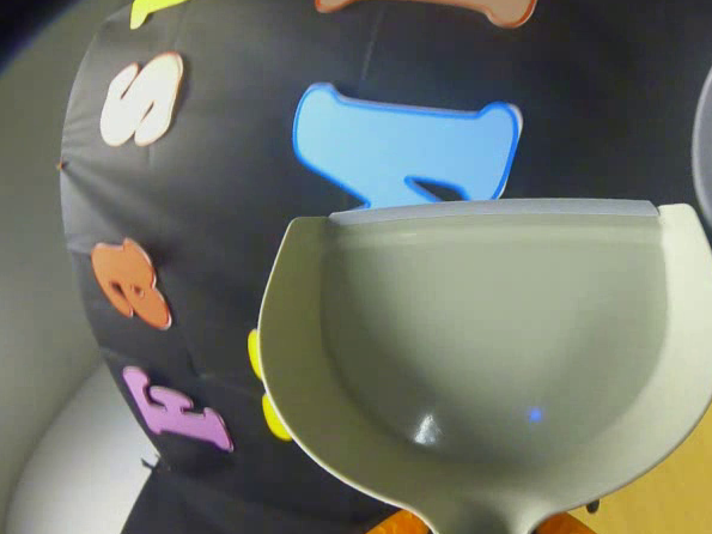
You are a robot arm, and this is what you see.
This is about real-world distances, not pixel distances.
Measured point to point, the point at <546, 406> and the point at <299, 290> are 11.8 centimeters apart.
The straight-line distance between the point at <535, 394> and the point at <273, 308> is 11.5 centimeters.
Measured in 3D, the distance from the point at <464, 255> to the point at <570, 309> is 4.9 centimeters.
